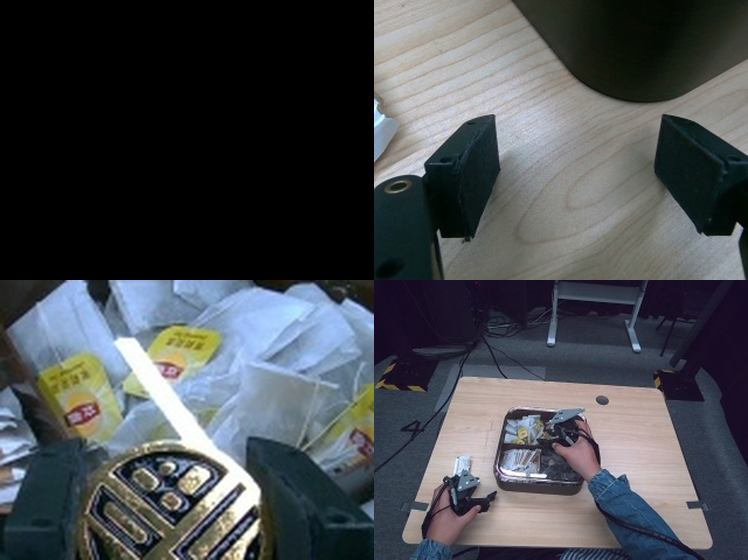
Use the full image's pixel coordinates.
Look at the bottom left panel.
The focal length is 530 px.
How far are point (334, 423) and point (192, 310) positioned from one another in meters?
0.069

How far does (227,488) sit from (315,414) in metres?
0.079

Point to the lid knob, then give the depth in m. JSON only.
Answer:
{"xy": [172, 537], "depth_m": 0.085}

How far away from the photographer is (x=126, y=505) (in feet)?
0.290

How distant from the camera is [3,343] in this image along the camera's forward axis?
0.605 feet

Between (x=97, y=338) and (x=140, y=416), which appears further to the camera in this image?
(x=97, y=338)

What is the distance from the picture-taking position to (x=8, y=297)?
18.8 cm

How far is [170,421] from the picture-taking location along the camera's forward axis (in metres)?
0.157

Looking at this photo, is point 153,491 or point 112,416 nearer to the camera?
point 153,491

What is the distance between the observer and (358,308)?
0.197 metres

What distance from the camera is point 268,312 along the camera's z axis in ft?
0.604

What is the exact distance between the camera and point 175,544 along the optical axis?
85 mm

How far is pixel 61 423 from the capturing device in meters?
0.173

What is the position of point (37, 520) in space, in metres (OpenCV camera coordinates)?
(-0.021, 0.014, 0.071)

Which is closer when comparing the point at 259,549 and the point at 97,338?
the point at 259,549

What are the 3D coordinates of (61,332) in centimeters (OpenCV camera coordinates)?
(-4.6, -3.2, 18.7)

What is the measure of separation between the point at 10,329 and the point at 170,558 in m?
0.142
